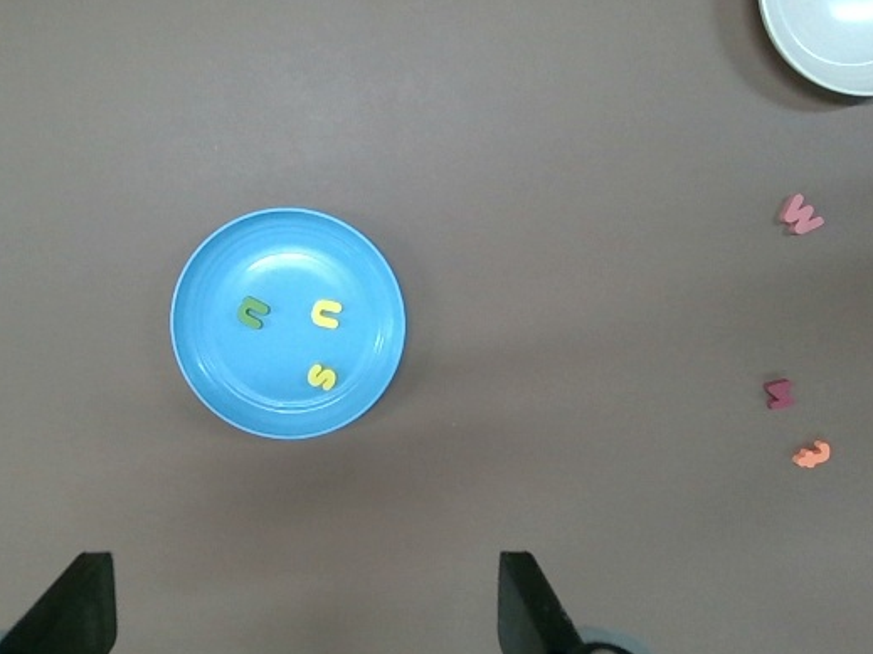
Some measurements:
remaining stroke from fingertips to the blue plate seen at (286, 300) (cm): 40.7
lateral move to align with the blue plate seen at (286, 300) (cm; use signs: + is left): 4.5
